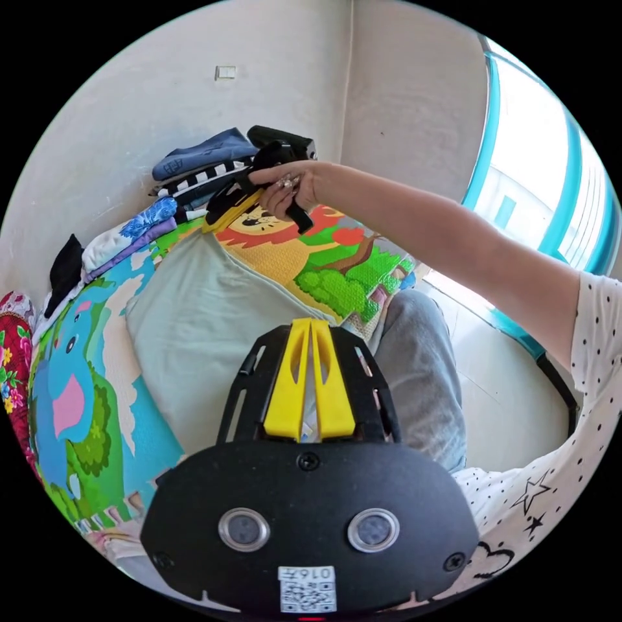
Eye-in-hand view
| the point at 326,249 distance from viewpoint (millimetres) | 389 |
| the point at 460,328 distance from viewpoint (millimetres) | 1159 |
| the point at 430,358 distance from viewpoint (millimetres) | 278 |
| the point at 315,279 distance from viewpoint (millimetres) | 324 |
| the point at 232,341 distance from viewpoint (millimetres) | 238 |
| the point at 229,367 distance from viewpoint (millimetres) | 216 |
